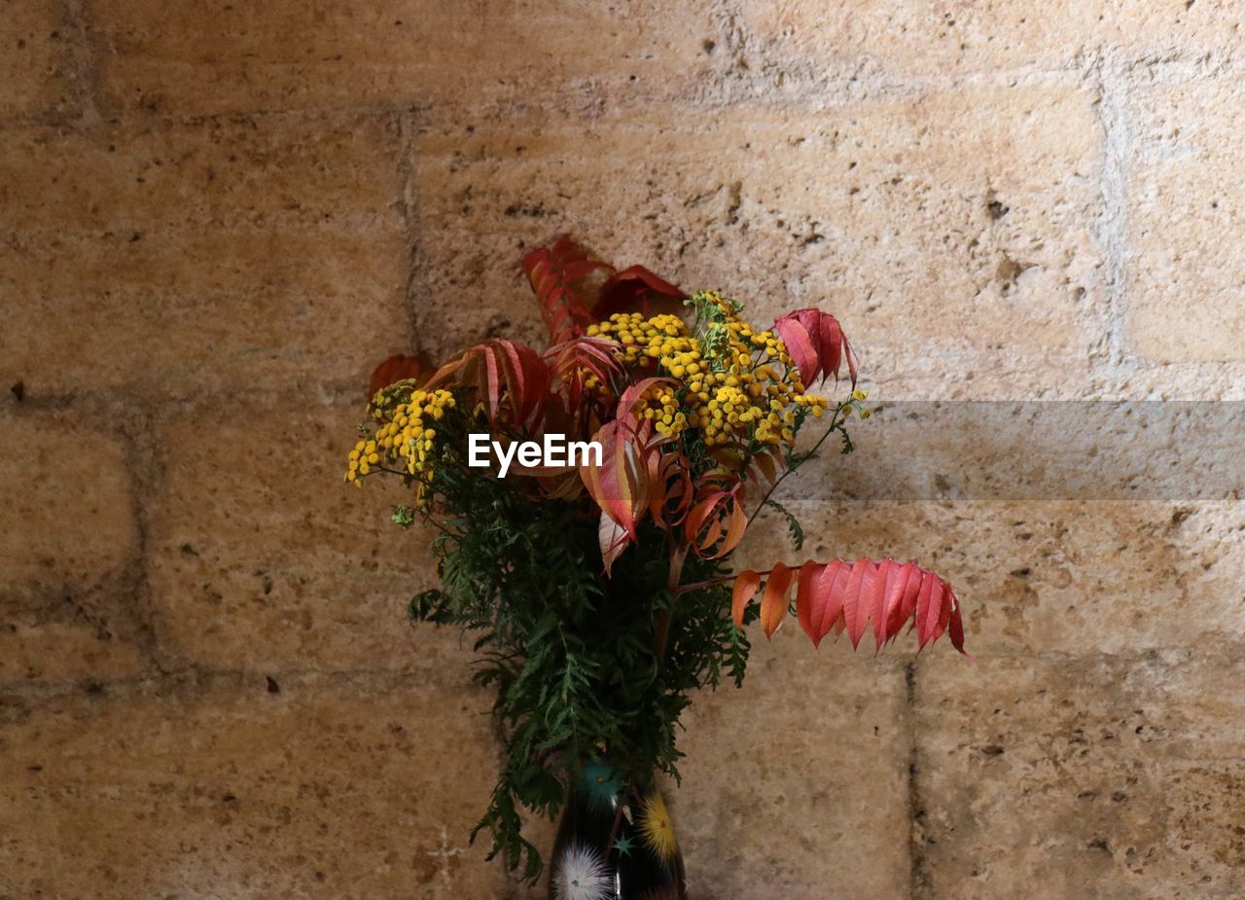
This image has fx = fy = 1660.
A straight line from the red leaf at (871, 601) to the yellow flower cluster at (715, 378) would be 0.188 m long.
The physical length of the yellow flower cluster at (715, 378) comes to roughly 0.170 m.
